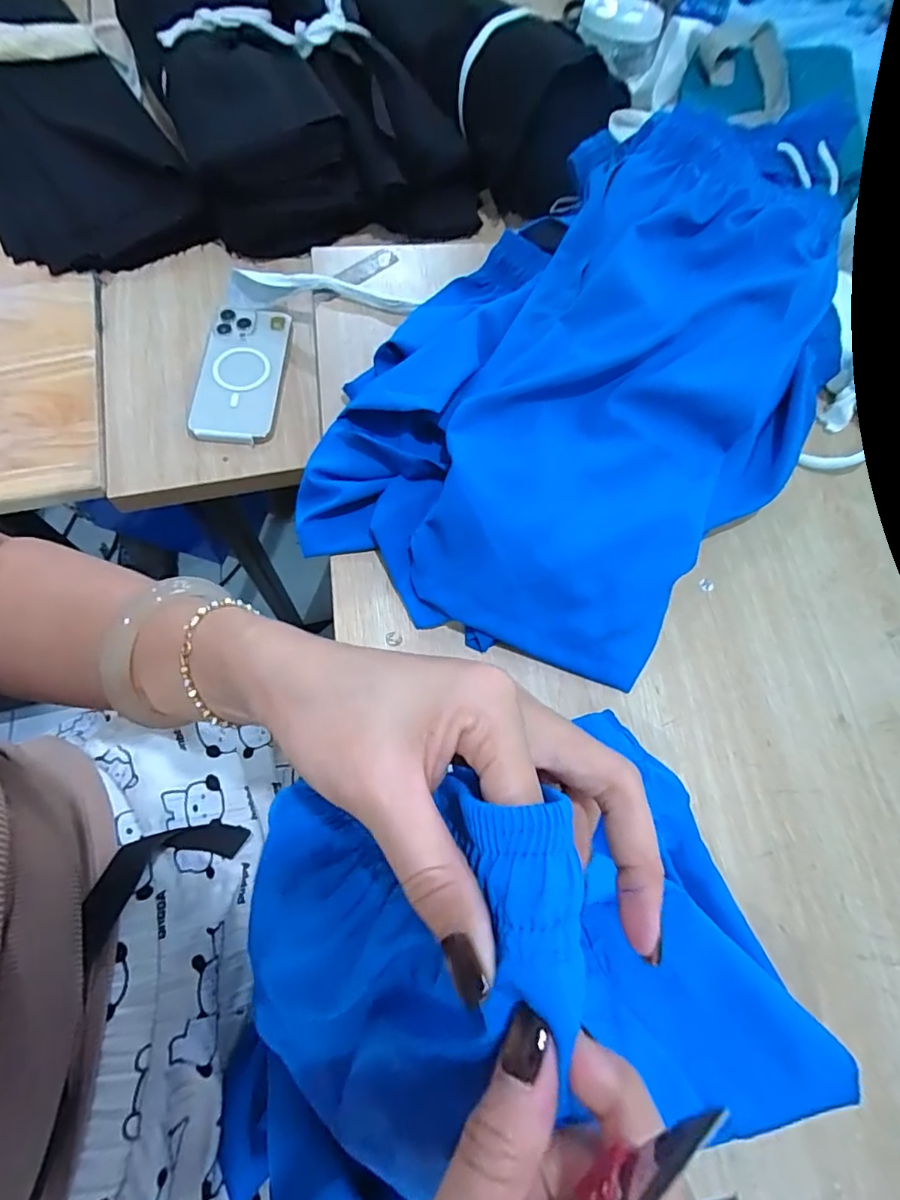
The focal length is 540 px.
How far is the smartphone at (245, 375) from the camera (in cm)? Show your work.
Opposite edges: (252, 309), (226, 443)
Actual span parallel to the image plane ≈ 13.4 cm
Apparent span = sqrt((252 - 226)^2 + (443 - 309)^2) = 136 px
Distance from the camera = focal length * actual span / apparent span = 540 * 13.4 / 136 = 53.2 cm
